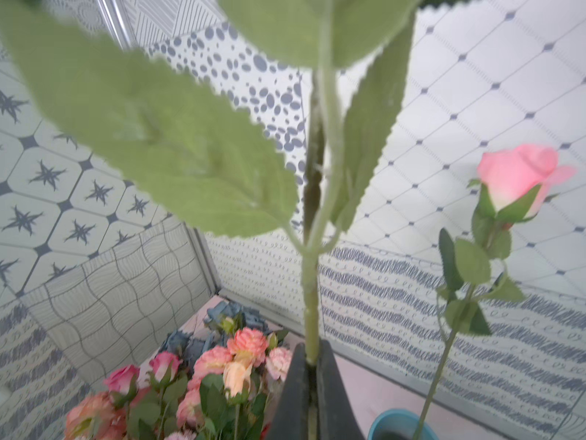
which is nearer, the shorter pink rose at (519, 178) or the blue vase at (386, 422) shorter pink rose
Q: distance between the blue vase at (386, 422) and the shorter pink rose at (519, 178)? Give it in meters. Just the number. 0.251
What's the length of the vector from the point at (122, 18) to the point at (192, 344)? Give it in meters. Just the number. 0.632
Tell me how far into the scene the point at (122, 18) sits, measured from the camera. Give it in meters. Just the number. 0.493
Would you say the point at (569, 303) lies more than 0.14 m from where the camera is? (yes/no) Yes
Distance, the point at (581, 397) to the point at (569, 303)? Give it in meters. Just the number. 0.153
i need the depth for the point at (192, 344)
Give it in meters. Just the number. 0.557
